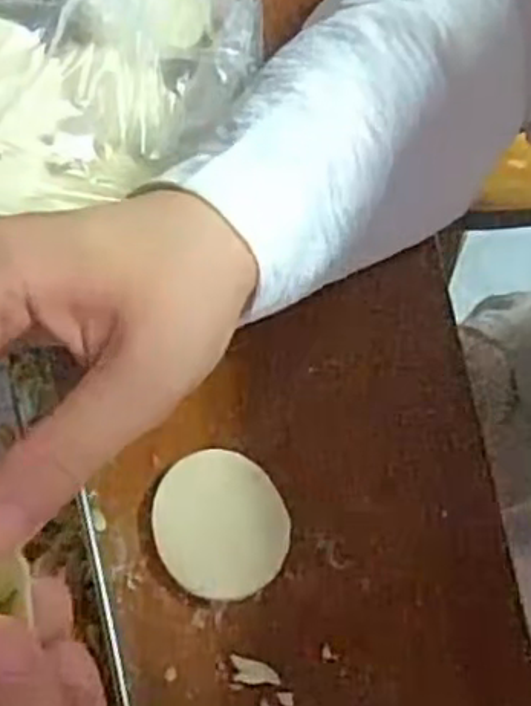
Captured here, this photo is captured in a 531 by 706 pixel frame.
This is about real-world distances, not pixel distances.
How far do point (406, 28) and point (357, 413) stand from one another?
0.464ft

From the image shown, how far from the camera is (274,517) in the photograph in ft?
1.06

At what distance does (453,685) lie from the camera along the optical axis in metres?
0.31

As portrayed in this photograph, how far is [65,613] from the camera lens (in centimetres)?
28.2

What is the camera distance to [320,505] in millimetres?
337

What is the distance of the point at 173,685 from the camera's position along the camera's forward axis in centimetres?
31.0

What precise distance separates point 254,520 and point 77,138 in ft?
0.52

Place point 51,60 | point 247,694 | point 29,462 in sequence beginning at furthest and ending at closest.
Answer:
point 51,60, point 247,694, point 29,462

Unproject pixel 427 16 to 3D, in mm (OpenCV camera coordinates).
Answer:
(59, -122, 331)

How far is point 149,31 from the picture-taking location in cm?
37.2

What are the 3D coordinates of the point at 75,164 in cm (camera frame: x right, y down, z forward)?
(-7.3, -7.2, 35.0)

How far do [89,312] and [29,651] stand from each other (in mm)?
82

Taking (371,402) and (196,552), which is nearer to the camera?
(196,552)

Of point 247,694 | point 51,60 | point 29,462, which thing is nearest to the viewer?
point 29,462

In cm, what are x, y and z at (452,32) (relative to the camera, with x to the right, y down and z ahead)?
(6.8, -11.7, 33.3)

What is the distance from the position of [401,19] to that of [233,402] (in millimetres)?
152

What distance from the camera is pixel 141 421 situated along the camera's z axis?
9.63 inches

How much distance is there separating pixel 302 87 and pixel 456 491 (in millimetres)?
152

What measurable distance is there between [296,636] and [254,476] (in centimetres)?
5.4

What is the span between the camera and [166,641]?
316 millimetres

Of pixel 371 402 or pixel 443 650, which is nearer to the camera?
pixel 443 650

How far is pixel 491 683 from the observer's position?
313 millimetres

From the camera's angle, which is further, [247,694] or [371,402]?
[371,402]
